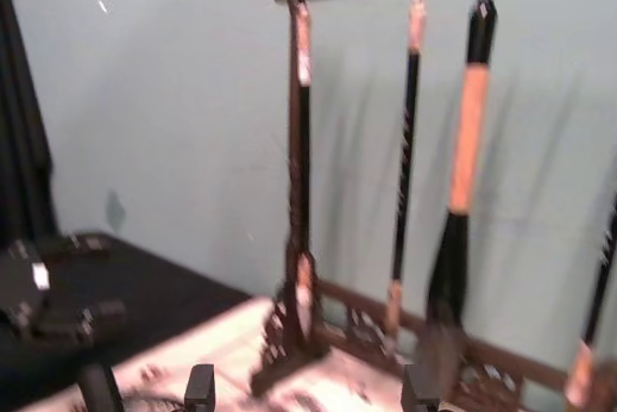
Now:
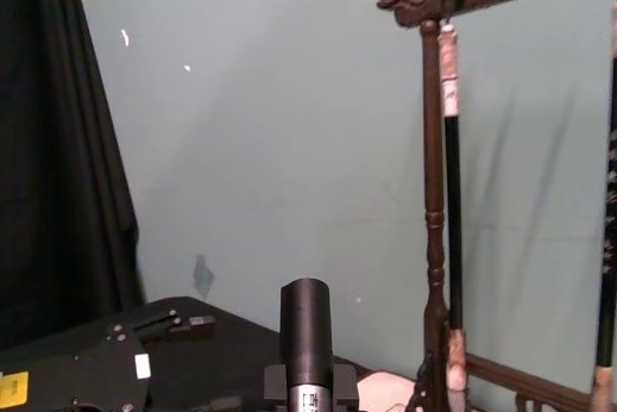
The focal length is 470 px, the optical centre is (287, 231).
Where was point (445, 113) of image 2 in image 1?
[300, 82]
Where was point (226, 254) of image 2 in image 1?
[137, 192]
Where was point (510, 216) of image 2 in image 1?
[368, 170]
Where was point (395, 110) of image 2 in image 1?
[285, 70]
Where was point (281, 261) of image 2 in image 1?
[186, 200]
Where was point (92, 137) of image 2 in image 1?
[3, 66]
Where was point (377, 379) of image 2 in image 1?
[261, 304]
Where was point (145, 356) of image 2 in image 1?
[43, 268]
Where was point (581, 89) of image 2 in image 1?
[422, 70]
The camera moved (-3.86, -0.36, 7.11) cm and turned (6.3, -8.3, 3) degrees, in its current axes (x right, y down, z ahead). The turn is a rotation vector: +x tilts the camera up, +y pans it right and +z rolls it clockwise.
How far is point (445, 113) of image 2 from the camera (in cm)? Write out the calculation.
Same point in image 1: (300, 82)
Lens distortion: small
Without the rotation = (300, 82) rotated by (-6.3, 8.3, -3) degrees = (361, 133)
Parallax in x = 361 - 445 = -84 px
Pixels from centre = 361 - 287 = 74 px
Depth = (focal length * move right - pixels from centre * move ahead) / parallax = (470 * (-3.86) - 74 * 7.11) / (-84) = (-1814.2 - 526.14) / (-84) = -2340.34 / (-84) = 27.9 cm
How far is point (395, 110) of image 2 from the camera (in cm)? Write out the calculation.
Same point in image 1: (285, 70)
Lens distortion: small
Without the rotation = (285, 70) rotated by (-6.3, 8.3, -3) degrees = (346, 123)
Parallax in x = 346 - 395 = -49 px
Pixels from centre = 346 - 287 = 59 px
Depth = (focal length * move right - pixels from centre * move ahead) / parallax = (470 * (-3.86) - 59 * 7.11) / (-49) = (-1814.2 - 419.49) / (-49) = -2233.69 / (-49) = 45.6 cm
